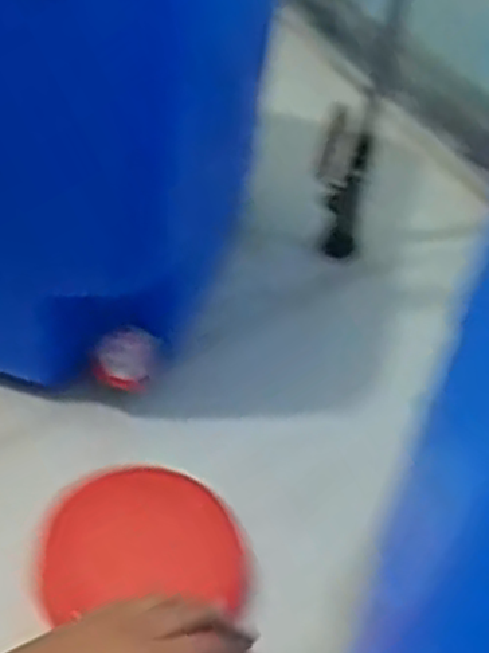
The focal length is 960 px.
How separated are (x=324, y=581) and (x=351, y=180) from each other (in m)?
0.34

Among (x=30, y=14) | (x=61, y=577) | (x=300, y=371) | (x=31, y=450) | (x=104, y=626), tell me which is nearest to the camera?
(x=104, y=626)

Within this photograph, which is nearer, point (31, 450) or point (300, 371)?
point (31, 450)

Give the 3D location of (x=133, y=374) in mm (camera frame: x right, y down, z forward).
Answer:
(-77, 33, 663)

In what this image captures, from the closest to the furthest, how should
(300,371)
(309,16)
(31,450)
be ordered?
(31,450) < (300,371) < (309,16)

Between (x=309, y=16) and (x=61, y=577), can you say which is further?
(x=309, y=16)

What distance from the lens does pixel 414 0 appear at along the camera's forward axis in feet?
2.61

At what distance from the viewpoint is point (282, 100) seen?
105.5 centimetres

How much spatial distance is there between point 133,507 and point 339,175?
1.141 ft

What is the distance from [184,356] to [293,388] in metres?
0.08

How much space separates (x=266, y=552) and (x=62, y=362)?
18.7 centimetres

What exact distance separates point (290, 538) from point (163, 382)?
14.1cm

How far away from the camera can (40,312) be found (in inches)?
25.31

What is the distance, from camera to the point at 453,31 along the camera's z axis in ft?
2.72

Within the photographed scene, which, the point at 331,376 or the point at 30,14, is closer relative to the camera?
the point at 30,14

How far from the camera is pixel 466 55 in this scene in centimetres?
84.7

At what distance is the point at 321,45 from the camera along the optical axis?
3.660 feet

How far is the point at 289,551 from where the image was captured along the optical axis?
62.8cm

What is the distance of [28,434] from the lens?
647mm

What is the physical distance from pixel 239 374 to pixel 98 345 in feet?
0.37

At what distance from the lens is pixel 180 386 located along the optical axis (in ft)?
2.26

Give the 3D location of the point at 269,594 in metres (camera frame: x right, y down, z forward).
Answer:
(0.015, 0.169, 0.619)

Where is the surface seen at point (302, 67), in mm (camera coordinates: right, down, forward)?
(65, -290, 1080)
